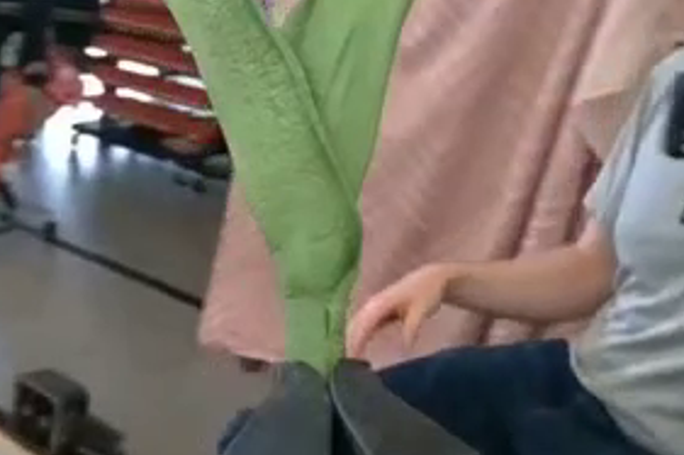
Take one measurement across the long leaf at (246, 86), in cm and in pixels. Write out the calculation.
Real size: about 1.4 cm
Endpoints: (209, 101), (300, 66)
Size in the image = sqrt((300 - 209)^2 + (101 - 66)^2) = 97 px
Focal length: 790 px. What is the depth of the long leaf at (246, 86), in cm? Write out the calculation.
Depth = focal length * real size / size in the image = 790 * 1.4 / 97 = 11.4 cm
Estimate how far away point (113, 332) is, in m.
2.437
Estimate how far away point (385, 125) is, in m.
1.975
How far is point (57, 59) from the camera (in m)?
0.766
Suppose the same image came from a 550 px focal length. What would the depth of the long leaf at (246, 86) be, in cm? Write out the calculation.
Depth = focal length * real size / size in the image = 550 * 1.4 / 97 = 7.9 cm
